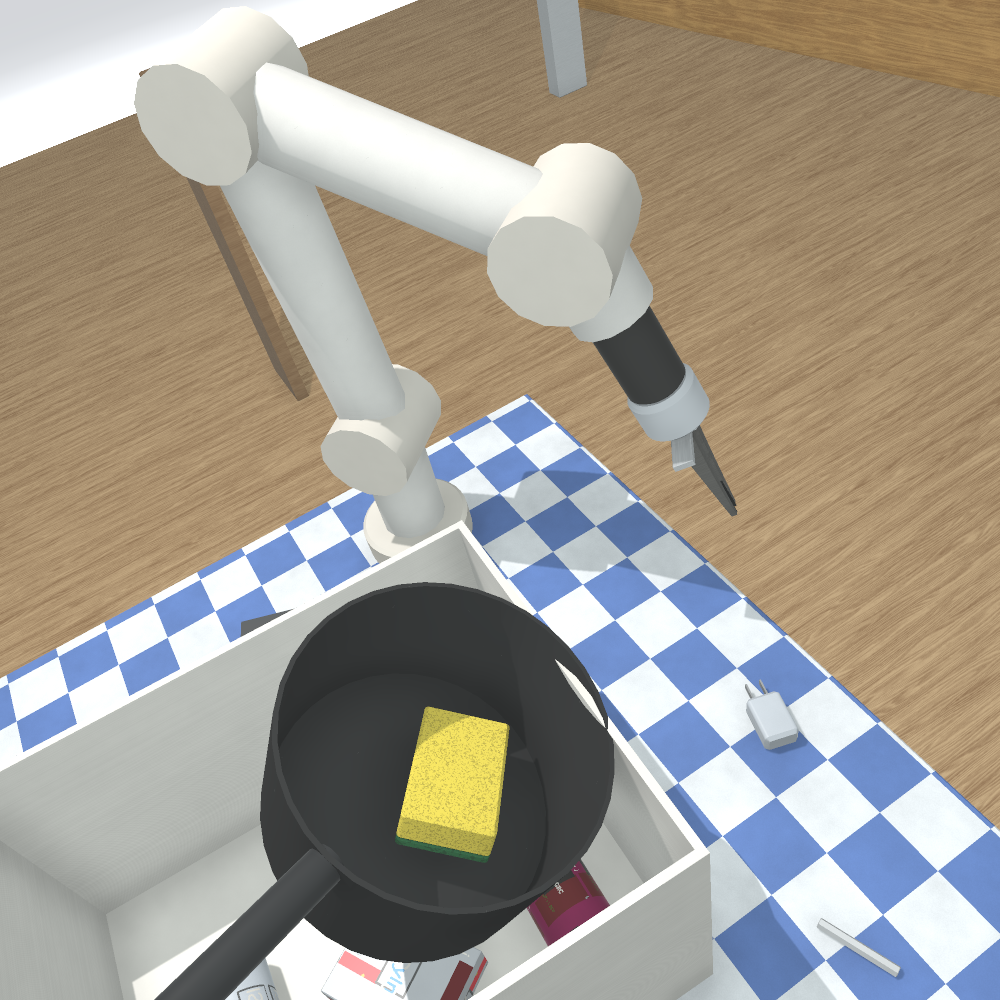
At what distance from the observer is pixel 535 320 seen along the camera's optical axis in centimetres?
63.0

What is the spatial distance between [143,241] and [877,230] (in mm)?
2526

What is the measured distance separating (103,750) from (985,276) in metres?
2.430

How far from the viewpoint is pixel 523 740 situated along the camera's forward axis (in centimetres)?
64.7

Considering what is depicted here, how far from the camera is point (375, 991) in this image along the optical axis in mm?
646

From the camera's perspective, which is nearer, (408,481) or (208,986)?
(208,986)

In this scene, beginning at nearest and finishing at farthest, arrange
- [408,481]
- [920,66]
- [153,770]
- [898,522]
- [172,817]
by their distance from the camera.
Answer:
[153,770], [172,817], [408,481], [898,522], [920,66]

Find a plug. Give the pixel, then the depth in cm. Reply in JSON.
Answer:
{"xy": [771, 719], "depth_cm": 74.4}

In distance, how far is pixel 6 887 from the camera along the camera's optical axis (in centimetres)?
61.6

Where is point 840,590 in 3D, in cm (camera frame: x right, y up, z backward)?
(67.4, -17.9, -178.5)

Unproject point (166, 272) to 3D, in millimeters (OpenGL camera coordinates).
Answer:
(-1165, 795, -3153)

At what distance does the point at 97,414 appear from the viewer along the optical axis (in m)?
2.647

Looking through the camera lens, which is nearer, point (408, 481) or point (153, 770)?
point (153, 770)

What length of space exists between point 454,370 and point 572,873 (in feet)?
6.370

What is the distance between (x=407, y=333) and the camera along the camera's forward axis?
2644 mm

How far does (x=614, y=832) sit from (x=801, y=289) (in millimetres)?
2072

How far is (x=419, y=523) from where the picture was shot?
921mm

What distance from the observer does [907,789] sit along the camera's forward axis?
0.706m
